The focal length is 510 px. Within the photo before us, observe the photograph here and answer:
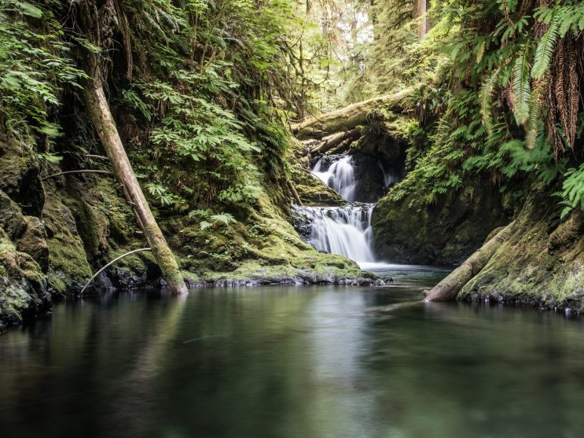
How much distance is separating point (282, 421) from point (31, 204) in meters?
5.71

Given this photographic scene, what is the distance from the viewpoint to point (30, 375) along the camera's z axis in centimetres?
410

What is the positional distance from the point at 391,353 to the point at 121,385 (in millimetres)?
2355

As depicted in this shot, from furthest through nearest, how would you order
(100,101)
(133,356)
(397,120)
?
(397,120), (100,101), (133,356)

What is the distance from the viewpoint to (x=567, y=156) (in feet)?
23.3

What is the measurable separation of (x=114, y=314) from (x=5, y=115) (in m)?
3.06

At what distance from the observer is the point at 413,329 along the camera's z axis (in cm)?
581

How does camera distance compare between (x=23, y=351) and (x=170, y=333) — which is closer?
(x=23, y=351)

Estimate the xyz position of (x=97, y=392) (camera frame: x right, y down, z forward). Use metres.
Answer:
(-1.35, 1.21, 3.72)

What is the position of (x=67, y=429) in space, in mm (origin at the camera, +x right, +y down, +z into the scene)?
(-1272, 1204, 3062)

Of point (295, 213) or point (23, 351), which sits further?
point (295, 213)

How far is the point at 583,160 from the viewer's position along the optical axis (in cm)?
695

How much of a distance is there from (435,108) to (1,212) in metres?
13.4

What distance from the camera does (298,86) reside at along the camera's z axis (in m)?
18.2

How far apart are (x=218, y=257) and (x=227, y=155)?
7.33 feet

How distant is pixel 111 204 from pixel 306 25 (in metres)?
5.99

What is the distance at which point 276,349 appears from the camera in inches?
199

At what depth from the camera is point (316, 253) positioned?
464 inches

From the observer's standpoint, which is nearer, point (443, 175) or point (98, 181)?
point (98, 181)

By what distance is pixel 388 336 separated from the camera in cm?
554

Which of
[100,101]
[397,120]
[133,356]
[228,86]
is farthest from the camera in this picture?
[397,120]

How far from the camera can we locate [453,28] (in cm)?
1368

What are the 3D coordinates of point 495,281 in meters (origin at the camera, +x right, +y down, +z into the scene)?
(3.15, 0.96, 7.70)
